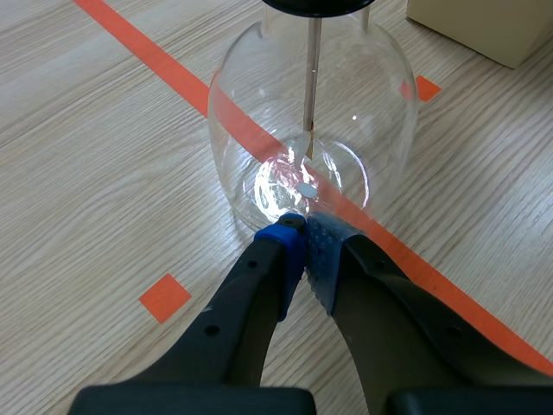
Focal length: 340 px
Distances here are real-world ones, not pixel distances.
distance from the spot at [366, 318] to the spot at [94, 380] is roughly 13.5 centimeters
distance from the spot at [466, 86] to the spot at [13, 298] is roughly 29.9 centimeters
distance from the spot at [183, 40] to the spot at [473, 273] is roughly 26.3 centimeters
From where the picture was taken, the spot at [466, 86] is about 22.7 centimeters away.
